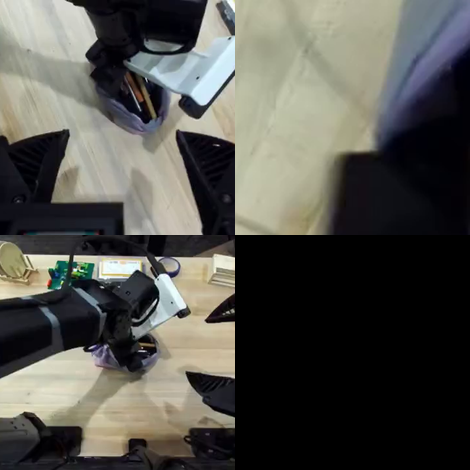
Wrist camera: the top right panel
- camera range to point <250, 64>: 0.280 meters
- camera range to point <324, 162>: 0.291 meters
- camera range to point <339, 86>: 0.269 meters
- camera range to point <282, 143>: 0.294 meters
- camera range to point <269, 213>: 0.317 meters
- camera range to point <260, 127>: 0.294 meters
